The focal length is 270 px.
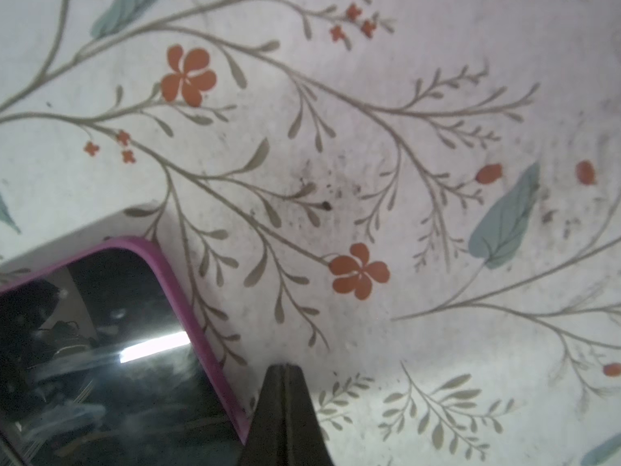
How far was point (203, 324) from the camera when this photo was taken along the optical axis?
0.090 metres

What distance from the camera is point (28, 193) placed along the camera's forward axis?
0.074 meters

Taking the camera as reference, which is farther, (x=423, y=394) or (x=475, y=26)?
(x=423, y=394)

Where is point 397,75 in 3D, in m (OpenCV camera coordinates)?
(0.025, -0.043, 0.080)

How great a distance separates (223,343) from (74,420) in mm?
52

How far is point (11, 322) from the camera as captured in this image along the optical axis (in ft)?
0.237

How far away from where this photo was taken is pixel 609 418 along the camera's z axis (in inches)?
4.63

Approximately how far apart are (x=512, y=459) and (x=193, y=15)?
184mm

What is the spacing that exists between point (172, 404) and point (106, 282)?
42mm

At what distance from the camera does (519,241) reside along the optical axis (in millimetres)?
97

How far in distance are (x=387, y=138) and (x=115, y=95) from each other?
80mm

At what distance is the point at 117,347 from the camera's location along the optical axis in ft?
0.255

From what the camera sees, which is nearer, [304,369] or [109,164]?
[109,164]

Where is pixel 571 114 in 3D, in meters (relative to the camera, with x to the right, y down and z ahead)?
(0.078, -0.034, 0.089)

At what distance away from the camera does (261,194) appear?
0.083 meters

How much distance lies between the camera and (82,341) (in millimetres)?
76

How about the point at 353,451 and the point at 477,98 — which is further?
the point at 353,451

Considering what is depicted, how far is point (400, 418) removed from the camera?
10.7cm

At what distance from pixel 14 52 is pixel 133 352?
3.39 inches

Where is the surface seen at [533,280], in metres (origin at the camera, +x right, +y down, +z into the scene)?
(0.075, 0.015, 0.100)

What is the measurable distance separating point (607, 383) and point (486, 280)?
0.065 m
